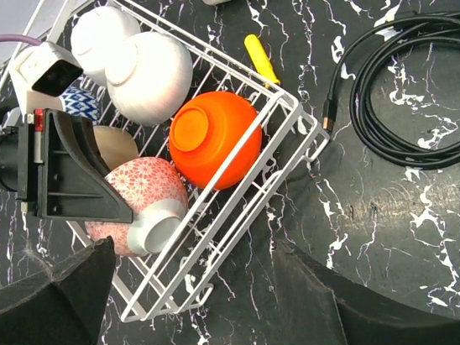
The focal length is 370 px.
To be level with the rack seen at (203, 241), the gripper must still advance 11.2 cm.
Ignoring sideways offset, the white bowl seen at (148, 66) is ahead of the fingertips along the approach axis by 31.0 cm.
The lateral shift required before the jaws line up with the white bowl seen at (148, 66) is 5.9 cm to the left.
The off-center distance of the rack from the gripper centerline is 0.3 cm to the right.
